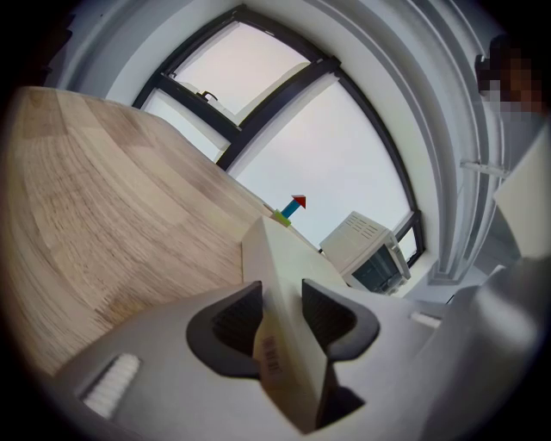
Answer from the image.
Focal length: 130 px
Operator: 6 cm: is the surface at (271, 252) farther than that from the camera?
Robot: yes
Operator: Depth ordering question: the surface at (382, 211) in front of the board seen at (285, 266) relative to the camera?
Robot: no
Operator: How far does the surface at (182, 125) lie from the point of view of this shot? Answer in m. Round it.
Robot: 0.62 m
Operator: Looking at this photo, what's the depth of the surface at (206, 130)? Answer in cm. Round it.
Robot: 65 cm
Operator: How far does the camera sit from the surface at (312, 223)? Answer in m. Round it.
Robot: 0.98 m
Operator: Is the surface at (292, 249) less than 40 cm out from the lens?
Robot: yes
